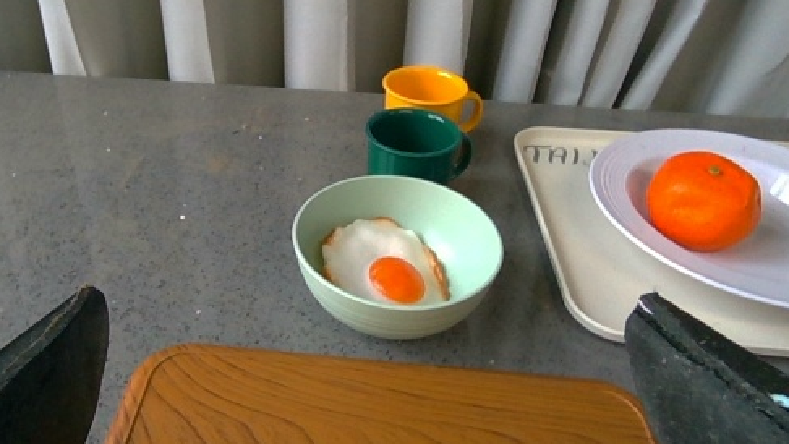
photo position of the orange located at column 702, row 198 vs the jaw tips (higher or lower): higher
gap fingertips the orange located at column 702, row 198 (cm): 44.7
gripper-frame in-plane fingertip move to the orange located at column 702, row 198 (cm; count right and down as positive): (27.5, 17.3)
